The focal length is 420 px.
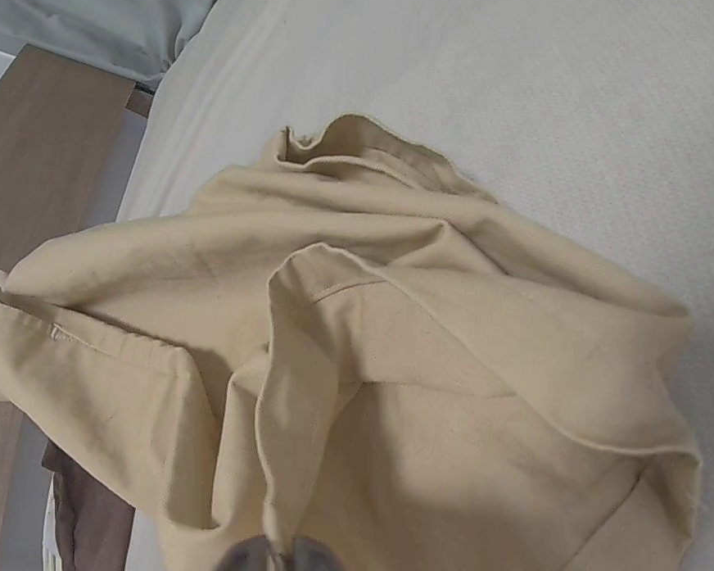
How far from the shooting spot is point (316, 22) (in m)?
0.364

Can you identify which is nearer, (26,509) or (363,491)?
(363,491)

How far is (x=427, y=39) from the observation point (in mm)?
224

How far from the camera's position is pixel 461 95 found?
0.628 ft

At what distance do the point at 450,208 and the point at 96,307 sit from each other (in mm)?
172

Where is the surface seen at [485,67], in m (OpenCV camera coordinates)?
(0.061, -0.099, 0.184)

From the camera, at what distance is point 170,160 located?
2.113 ft

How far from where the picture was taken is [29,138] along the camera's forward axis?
3.013ft

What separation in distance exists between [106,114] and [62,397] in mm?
1260

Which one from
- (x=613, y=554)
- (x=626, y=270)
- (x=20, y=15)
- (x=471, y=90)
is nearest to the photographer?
(x=613, y=554)

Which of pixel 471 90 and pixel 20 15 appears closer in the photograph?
pixel 471 90

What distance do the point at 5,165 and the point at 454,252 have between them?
3.992ft

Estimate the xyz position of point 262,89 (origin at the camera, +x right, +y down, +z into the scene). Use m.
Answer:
(-0.092, -0.204, 0.414)

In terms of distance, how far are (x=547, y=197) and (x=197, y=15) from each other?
4.161 feet

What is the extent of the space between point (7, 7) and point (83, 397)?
4.781 feet

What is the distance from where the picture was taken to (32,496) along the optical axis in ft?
2.135

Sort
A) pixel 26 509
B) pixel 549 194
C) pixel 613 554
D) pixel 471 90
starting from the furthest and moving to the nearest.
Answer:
pixel 26 509, pixel 471 90, pixel 549 194, pixel 613 554

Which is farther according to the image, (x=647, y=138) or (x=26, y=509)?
(x=26, y=509)

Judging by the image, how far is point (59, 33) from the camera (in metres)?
1.003

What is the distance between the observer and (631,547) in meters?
0.088

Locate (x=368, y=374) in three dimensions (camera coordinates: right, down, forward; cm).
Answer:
(0.5, 3.1, 14.7)

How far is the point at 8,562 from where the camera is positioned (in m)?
0.566

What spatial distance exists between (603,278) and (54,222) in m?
1.155
